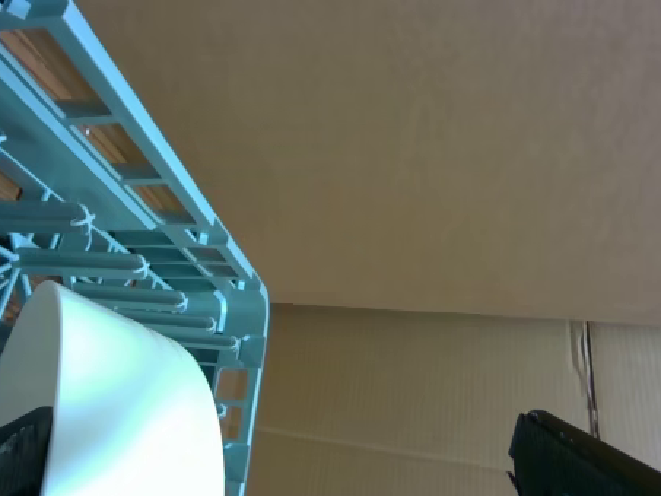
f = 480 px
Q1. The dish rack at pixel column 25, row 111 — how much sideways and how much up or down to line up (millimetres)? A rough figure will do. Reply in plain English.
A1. Slide 119 millimeters left and 44 millimeters up.

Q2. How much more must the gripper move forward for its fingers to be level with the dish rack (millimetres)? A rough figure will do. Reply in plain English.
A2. Still 146 millimeters.

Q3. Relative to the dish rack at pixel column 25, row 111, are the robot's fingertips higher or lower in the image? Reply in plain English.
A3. In the image, the robot's fingertips appear lower than the dish rack at pixel column 25, row 111.

